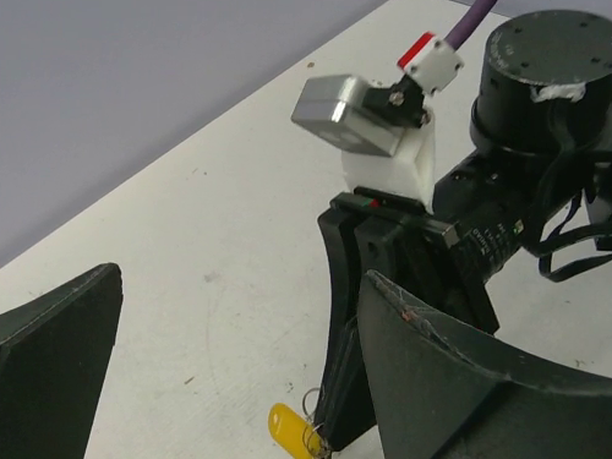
Could you estimate how far the yellow key near 293,431 is from the camera?

Roughly 26.0 cm from the viewpoint.

The yellow key near 293,431 — left of the gripper or not?

No

